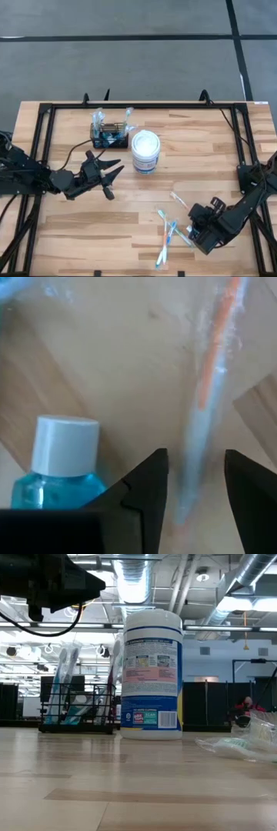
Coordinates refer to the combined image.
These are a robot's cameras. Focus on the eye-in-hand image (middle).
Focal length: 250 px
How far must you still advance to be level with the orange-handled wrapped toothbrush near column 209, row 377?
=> Still 0.012 m.
